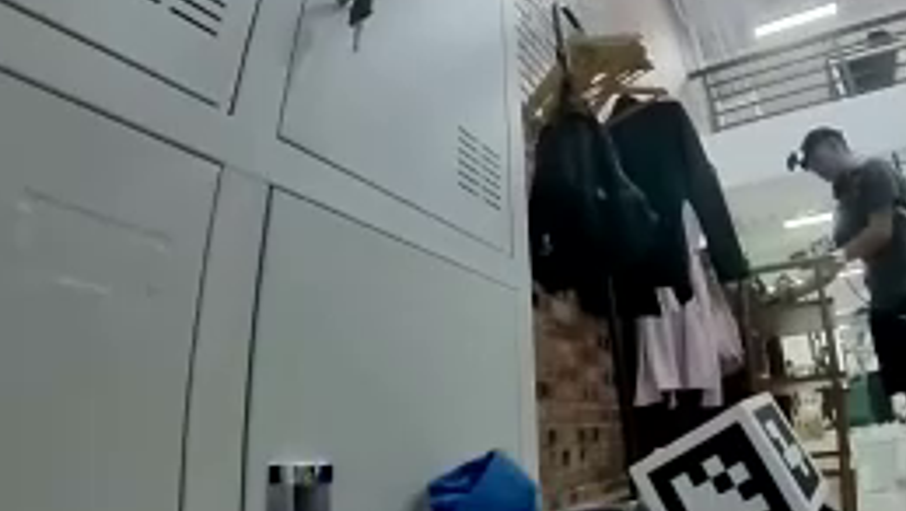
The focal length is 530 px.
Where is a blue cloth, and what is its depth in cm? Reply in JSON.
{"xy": [477, 495], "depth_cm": 29.5}
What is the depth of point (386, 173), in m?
0.36
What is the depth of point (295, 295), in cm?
27.8
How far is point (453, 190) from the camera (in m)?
0.43
